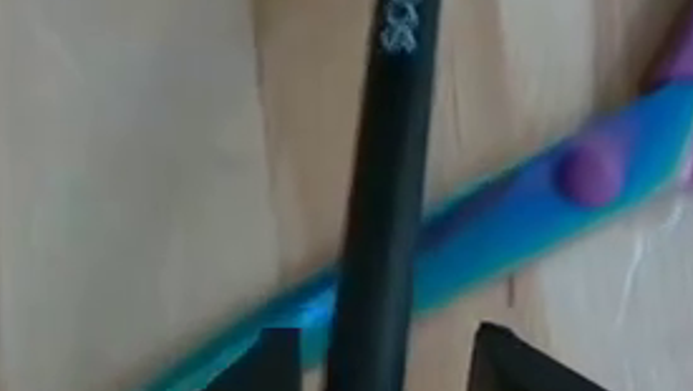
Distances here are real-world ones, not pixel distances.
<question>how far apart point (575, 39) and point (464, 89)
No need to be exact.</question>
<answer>0.02 metres.</answer>
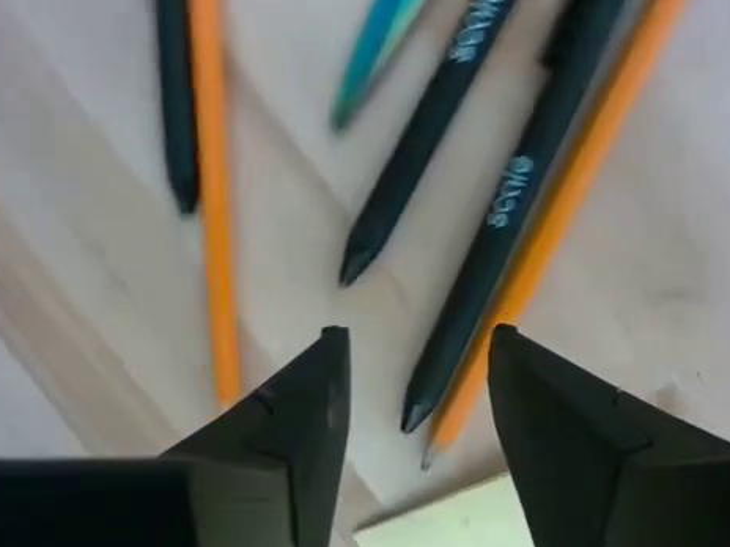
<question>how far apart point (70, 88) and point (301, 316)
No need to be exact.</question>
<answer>0.10 metres.</answer>
